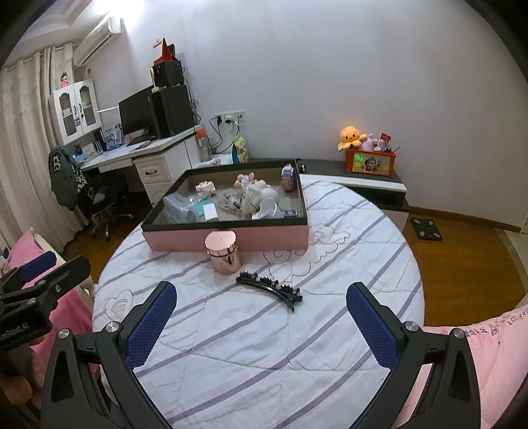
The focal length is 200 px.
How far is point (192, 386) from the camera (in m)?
0.157
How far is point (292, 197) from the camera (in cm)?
42.2
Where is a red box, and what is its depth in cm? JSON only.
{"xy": [360, 161], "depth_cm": 112.4}
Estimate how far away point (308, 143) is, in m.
1.351
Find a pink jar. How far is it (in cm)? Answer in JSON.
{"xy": [220, 243], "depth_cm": 26.8}
